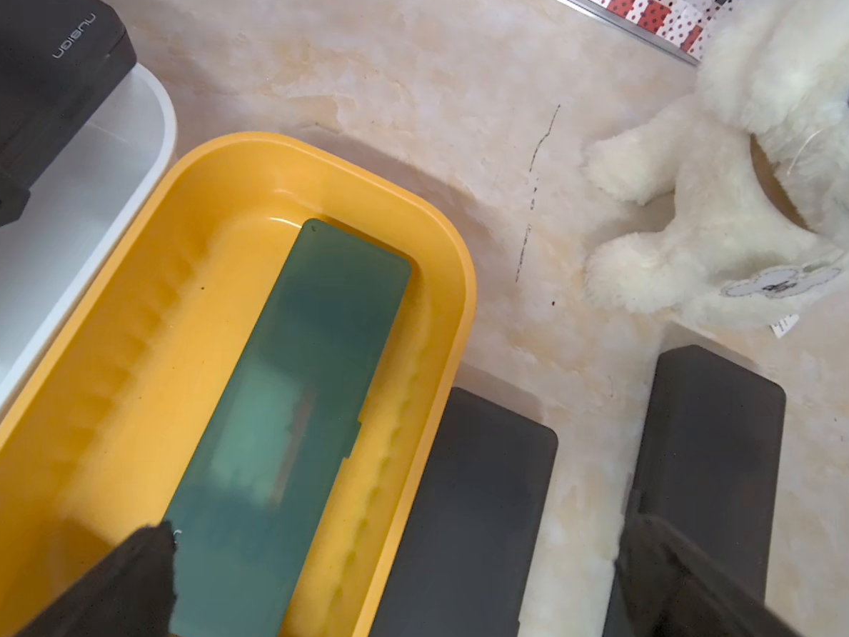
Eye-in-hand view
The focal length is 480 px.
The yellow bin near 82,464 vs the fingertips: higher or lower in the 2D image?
The yellow bin near 82,464 is higher in the 2D image.
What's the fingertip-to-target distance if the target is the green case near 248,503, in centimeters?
About 15.7 cm.
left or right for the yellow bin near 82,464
Left, I think.
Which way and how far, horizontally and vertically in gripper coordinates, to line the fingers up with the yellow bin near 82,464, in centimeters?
Move 15.8 cm to the left and 9.3 cm down.
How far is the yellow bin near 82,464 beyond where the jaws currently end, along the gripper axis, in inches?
Around 4.5 in to go.
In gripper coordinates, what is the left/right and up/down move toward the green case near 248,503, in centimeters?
The in-plane displacement from the gripper axis to the green case near 248,503 amounts to 7.1 cm to the left and 10.0 cm down.
